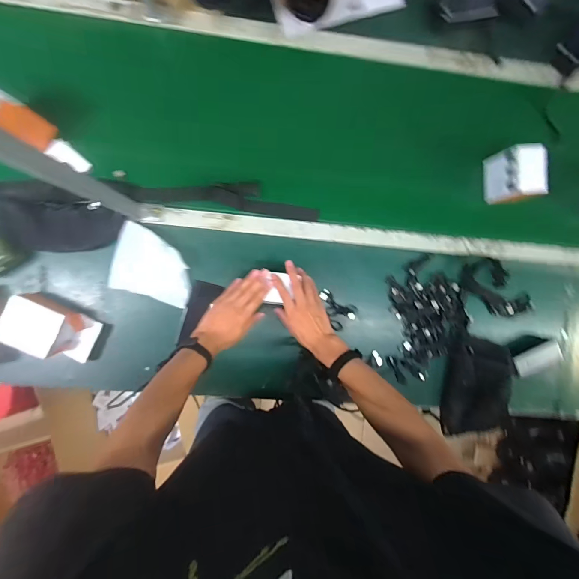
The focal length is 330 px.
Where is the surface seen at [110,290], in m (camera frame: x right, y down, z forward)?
(-0.405, 0.002, 0.756)

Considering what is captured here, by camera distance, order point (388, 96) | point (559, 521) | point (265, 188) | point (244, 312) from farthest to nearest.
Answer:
point (265, 188) → point (388, 96) → point (244, 312) → point (559, 521)

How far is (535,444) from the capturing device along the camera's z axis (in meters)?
1.194

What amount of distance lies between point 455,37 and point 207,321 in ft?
2.914

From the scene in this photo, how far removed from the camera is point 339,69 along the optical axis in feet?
3.376

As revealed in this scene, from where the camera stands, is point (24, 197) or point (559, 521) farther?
point (24, 197)

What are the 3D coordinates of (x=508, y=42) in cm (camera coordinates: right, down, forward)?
(59.4, -67.0, 90.5)

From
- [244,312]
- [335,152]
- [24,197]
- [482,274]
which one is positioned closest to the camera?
[244,312]

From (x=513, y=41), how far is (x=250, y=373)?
112.0 centimetres

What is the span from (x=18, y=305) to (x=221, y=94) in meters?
0.889

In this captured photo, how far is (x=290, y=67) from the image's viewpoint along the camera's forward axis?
1088mm

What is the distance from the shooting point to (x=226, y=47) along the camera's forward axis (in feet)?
3.539

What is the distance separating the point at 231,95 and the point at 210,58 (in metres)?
0.120

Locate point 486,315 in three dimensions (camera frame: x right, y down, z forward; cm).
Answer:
(48.0, 6.3, 81.5)

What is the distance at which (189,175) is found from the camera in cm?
129.9

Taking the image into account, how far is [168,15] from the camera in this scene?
0.717 meters

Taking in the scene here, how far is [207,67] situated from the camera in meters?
1.091

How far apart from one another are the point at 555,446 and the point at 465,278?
81.6 cm

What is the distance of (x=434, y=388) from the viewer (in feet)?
2.680

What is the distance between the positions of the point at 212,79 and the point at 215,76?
0.014m

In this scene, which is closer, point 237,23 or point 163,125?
point 237,23

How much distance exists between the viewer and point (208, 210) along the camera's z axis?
77.7cm

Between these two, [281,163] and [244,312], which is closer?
[244,312]
